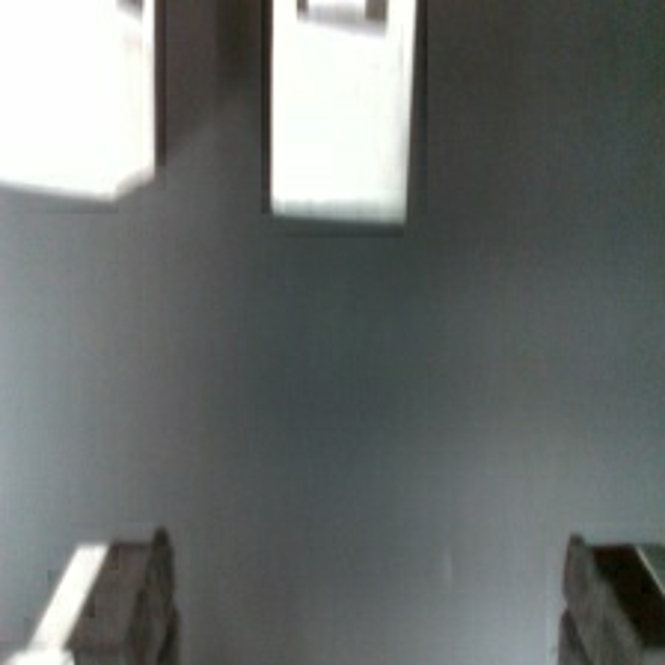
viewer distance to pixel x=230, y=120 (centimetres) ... 12.9
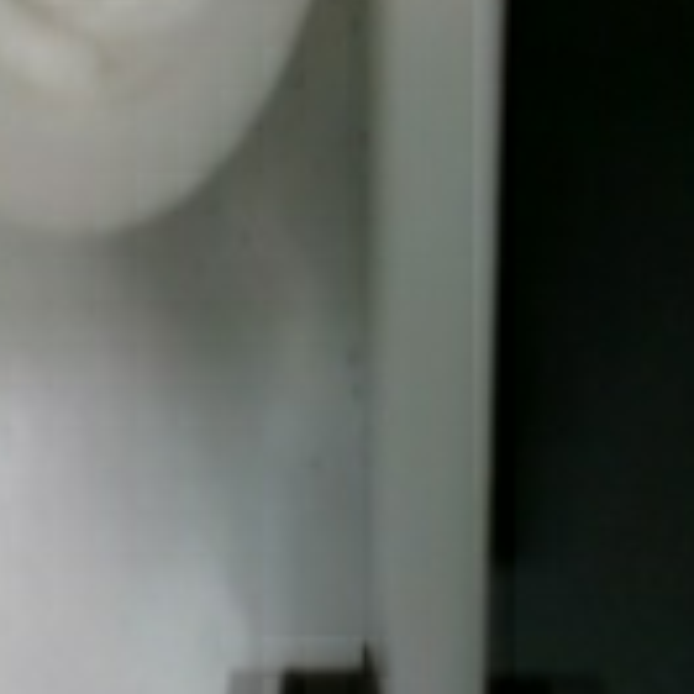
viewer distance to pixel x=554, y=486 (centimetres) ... 12.5
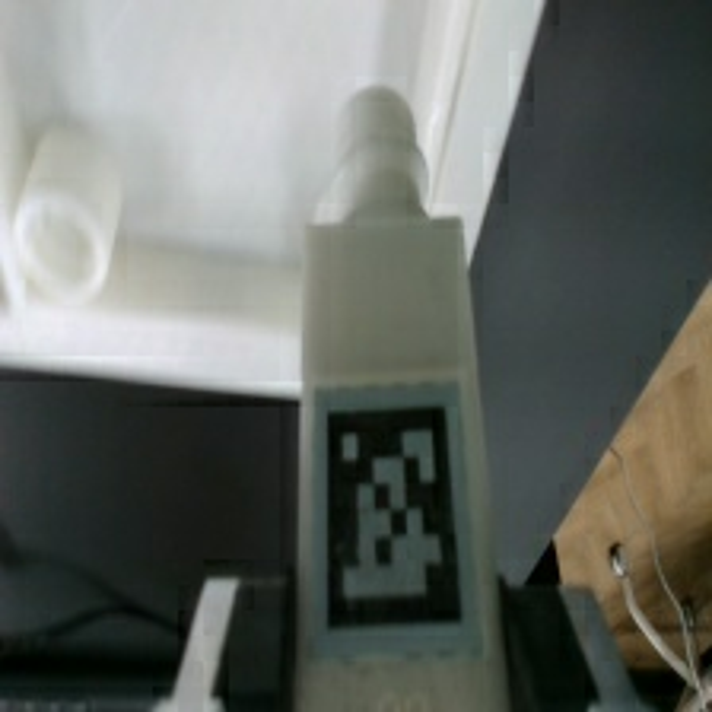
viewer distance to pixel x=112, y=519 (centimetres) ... 34.8
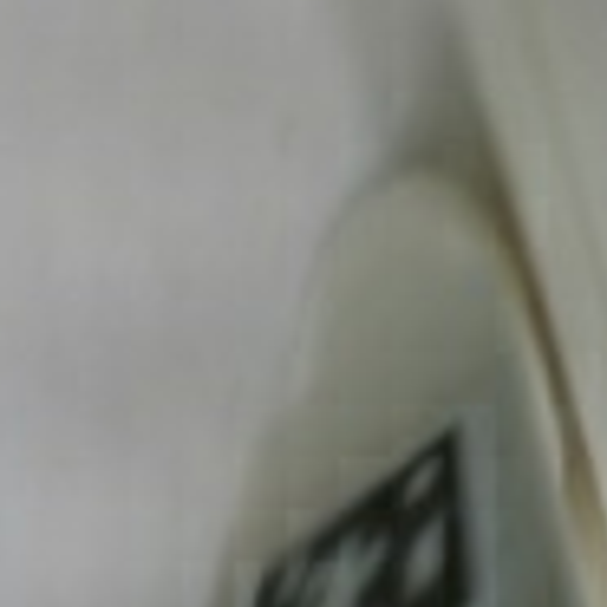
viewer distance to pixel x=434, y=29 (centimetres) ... 13.8
